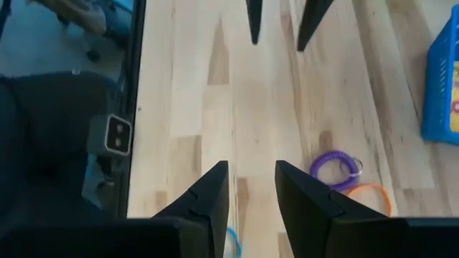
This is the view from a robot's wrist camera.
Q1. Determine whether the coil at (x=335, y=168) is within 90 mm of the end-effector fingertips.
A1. No.

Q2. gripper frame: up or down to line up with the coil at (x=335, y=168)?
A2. Down.

